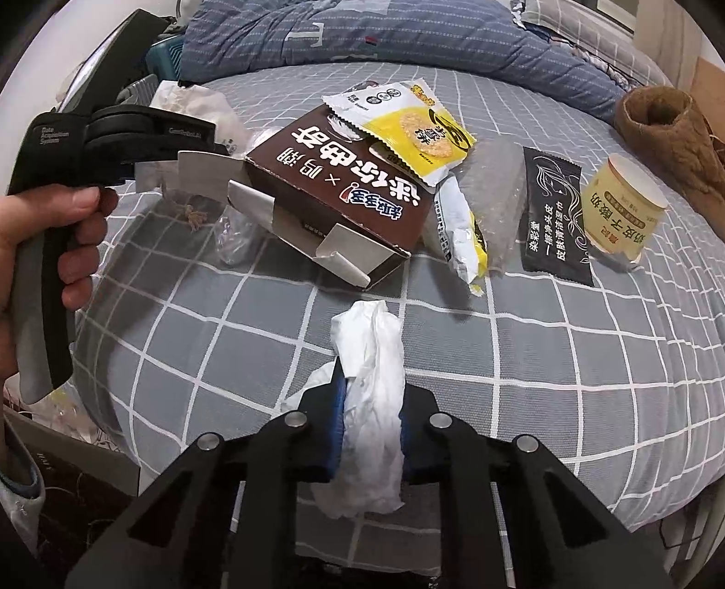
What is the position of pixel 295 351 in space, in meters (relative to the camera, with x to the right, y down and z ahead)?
(-0.033, 0.028, 0.134)

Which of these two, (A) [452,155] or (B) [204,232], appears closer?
(A) [452,155]

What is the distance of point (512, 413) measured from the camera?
0.345ft

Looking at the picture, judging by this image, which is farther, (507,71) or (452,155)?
(507,71)

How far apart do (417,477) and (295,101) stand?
50.3 centimetres

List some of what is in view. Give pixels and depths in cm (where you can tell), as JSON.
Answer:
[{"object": "yoghurt cup", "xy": [626, 209]}, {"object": "brown box", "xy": [336, 190], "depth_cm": 12.0}, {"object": "black sachet", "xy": [553, 213], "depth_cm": 17.1}, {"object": "crumpled white tissue", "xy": [371, 347], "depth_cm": 10.6}, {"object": "yellow snack packet", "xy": [410, 130], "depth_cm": 14.4}, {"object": "bag", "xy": [193, 103], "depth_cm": 16.7}]

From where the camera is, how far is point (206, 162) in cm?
11.0

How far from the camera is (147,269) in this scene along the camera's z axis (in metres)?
0.167

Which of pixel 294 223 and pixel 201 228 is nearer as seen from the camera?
pixel 294 223

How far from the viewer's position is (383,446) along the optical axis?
84mm

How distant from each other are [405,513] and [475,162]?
0.206 meters

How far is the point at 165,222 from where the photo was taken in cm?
19.6

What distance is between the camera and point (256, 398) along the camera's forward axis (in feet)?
0.397

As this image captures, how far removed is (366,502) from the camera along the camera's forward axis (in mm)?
80

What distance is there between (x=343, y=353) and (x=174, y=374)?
0.338ft

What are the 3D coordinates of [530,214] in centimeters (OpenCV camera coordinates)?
(11.8, -5.7, 16.9)

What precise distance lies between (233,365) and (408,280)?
0.342 feet

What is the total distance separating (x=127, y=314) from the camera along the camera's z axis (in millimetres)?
145
